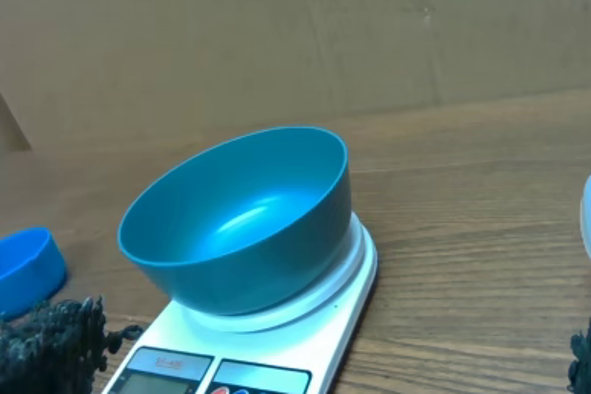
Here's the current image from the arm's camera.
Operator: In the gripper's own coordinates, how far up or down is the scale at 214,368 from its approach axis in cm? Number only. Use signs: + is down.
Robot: +18.9
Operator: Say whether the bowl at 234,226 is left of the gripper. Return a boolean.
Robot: True
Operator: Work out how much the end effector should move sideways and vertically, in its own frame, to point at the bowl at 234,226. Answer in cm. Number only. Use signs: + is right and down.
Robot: (-9.7, +16.5)
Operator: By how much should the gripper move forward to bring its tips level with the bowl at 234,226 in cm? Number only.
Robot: 28.0
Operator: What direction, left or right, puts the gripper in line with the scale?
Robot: left
